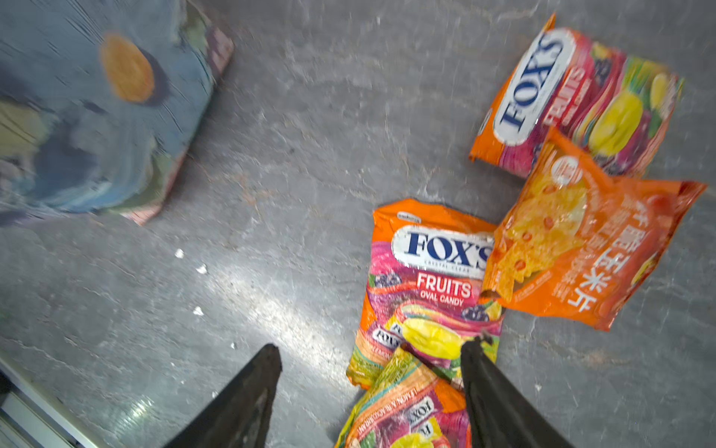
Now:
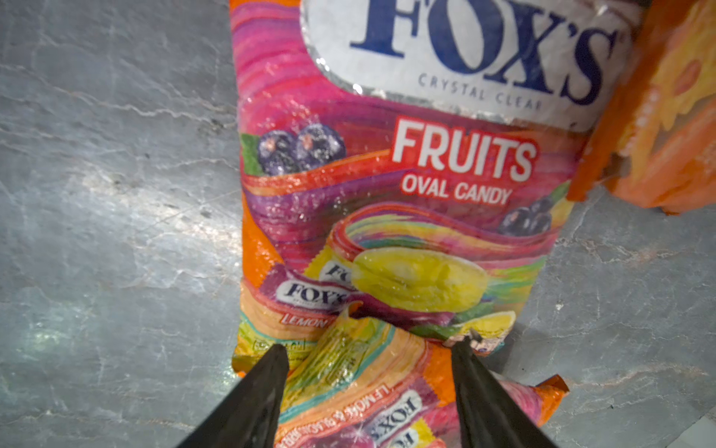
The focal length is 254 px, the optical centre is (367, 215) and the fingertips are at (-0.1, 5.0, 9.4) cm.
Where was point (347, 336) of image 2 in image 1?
[398, 357]
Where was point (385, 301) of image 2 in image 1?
[417, 348]
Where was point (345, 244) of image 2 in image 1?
[400, 315]
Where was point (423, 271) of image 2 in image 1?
[432, 332]
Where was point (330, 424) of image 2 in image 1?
[389, 409]
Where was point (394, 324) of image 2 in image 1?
[422, 363]
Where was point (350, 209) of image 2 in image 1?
[402, 301]
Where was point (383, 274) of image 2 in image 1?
[415, 331]
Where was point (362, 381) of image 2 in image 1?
[404, 383]
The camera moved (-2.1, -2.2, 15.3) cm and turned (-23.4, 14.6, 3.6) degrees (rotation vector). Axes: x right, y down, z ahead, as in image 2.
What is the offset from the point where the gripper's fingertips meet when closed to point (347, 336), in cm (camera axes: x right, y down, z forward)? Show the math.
Match in image 1: (398, 357)
Lens distortion: small, but non-square pixels can throw off triangulation
Depth: about 9.5 cm
Right of the camera: about -0.7 cm
Down from the camera: about 4.3 cm
From the fingertips = (right, down, depth) - fingertips = (-0.7, 4.3, 9.5) - (-0.1, 5.0, 9.4) = (-0.6, -0.7, 0.1) cm
Between the fingers? yes
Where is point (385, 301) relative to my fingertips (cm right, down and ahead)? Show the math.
Match in image 1: (417, 348)
Lens distortion: small, but non-square pixels can throw off triangulation
Depth: about 9.7 cm
Right of the camera: about 0.7 cm
Down from the camera: about 3.1 cm
From the fingertips = (right, down, depth) - fingertips = (0.7, 3.1, 9.7) - (-0.1, 5.0, 9.4) = (0.8, -1.9, 0.3) cm
Between the fingers? maybe
